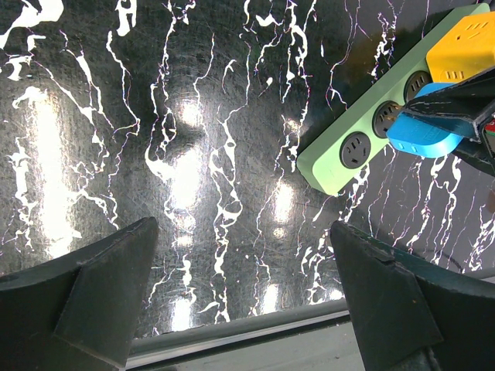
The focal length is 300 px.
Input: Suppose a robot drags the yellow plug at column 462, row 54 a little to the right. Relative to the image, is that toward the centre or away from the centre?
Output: away from the centre
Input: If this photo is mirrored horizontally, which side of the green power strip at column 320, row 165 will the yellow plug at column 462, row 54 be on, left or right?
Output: left
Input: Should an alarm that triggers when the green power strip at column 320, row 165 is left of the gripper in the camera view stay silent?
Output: yes
